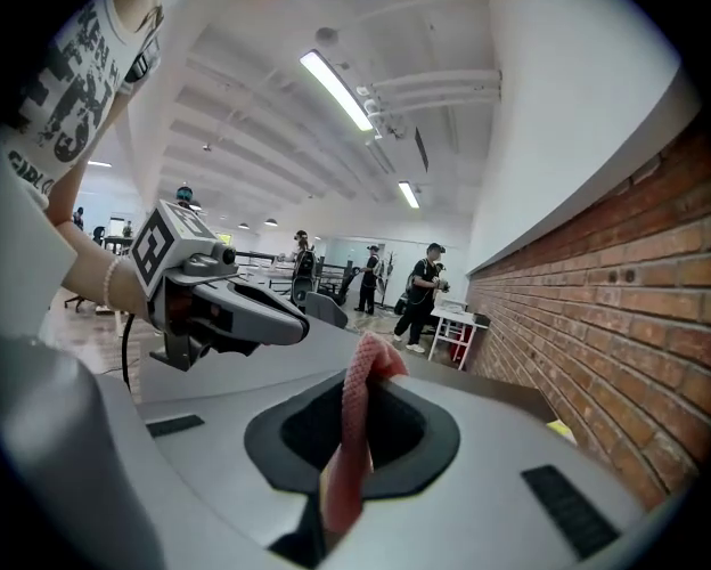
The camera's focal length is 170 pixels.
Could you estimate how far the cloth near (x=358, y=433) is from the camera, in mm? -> About 77 millimetres.
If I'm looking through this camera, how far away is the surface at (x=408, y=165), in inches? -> About 96.1 inches.
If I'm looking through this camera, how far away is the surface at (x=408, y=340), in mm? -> About 3055 millimetres.
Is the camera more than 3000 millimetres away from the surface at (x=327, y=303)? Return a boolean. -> False
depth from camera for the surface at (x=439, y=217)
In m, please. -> About 4.562 metres.
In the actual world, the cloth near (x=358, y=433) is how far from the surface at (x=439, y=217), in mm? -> About 5517 millimetres.
